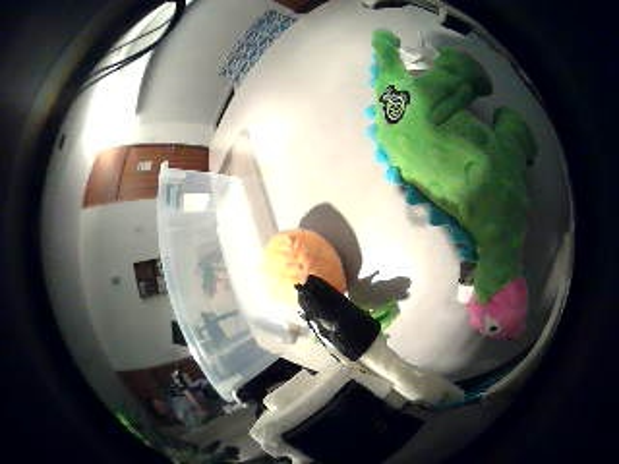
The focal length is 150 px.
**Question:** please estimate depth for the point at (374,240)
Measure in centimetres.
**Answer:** 14.6 centimetres.

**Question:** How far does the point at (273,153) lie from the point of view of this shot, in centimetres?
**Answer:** 23.8 centimetres.

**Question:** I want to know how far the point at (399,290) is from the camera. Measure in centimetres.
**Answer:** 13.1 centimetres.

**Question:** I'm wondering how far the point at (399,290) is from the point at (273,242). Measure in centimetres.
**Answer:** 14.3 centimetres.

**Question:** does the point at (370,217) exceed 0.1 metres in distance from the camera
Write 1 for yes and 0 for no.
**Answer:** 1

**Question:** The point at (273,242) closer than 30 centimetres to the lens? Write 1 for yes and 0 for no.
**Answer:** 1

